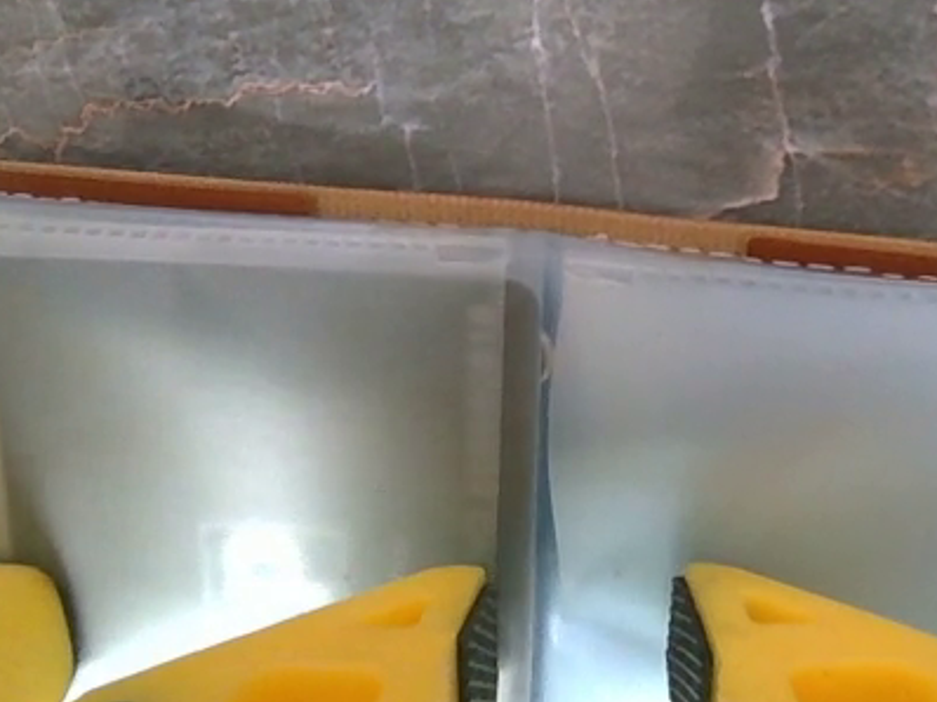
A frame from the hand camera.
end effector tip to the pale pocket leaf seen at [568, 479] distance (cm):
1.5
